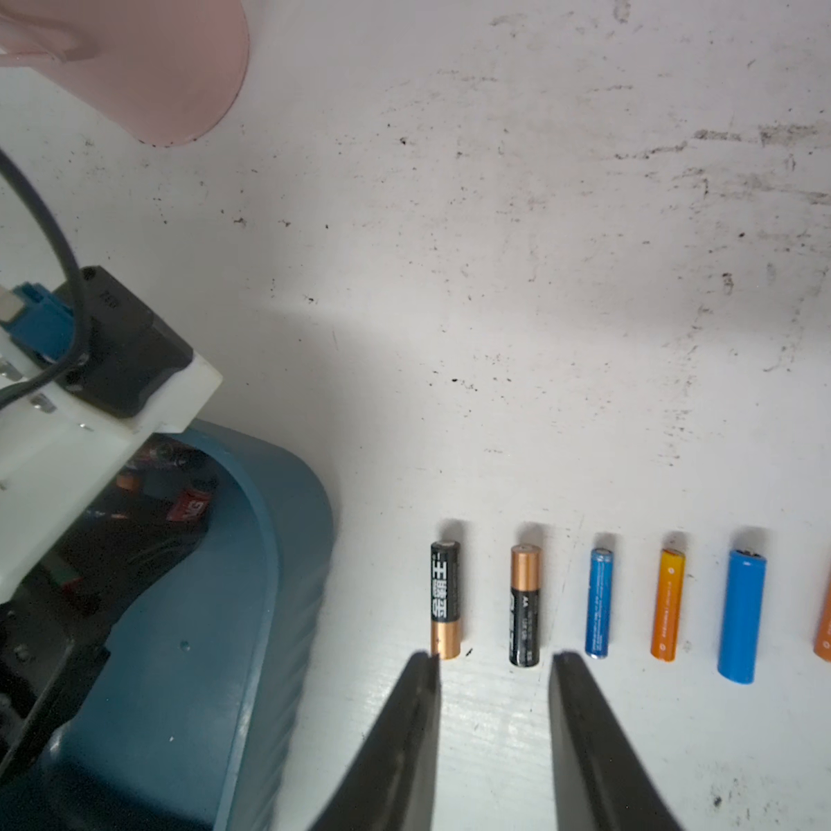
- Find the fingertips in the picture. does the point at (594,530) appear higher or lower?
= Higher
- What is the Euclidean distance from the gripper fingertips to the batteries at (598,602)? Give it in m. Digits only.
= 0.123
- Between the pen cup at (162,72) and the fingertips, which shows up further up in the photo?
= The pen cup at (162,72)
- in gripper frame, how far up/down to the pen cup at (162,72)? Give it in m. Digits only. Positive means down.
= -0.124
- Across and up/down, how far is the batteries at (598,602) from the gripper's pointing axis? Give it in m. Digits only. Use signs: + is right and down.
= (0.050, 0.072)
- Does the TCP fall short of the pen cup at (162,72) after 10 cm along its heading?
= Yes
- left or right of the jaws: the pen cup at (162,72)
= left
